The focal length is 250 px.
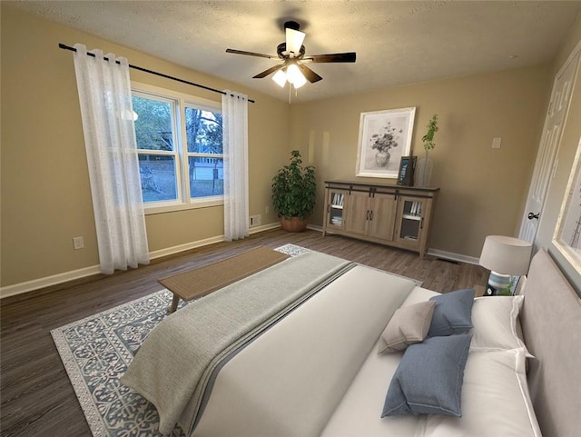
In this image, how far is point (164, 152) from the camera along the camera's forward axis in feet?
11.0

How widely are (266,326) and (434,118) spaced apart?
12.1 feet

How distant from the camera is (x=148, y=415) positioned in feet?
4.28

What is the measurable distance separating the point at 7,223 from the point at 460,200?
5.12 metres

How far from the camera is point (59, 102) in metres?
2.43

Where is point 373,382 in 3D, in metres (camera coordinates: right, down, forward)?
(0.33, 0.65, 1.00)

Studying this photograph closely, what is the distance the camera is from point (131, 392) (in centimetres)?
143

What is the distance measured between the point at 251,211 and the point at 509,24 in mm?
3870

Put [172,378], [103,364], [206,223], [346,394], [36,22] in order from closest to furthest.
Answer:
[346,394] < [172,378] < [103,364] < [36,22] < [206,223]

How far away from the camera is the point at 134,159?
2.87m

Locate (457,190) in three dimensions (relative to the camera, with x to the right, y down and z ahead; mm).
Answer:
(2357, -396, 3543)

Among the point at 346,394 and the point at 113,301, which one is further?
the point at 113,301

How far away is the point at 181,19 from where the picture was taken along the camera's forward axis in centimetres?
220

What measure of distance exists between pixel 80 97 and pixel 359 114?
12.2ft

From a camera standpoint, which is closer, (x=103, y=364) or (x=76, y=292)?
(x=103, y=364)

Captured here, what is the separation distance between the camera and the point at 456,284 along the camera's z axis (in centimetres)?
283

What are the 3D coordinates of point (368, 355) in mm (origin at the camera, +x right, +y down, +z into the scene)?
(356, 628, 1153)

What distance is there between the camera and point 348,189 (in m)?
4.18

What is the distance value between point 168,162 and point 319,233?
2.78 metres

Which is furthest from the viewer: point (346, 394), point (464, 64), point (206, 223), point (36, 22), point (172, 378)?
point (206, 223)

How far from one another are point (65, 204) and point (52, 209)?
113 millimetres

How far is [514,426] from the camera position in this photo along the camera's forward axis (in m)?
0.68

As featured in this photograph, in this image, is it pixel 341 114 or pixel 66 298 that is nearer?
pixel 66 298
